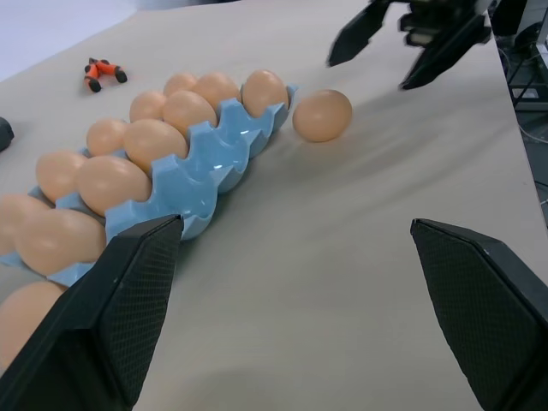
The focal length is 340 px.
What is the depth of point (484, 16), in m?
0.240
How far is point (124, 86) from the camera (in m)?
0.492
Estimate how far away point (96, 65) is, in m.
0.508
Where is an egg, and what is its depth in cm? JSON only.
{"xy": [322, 116], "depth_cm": 28.5}
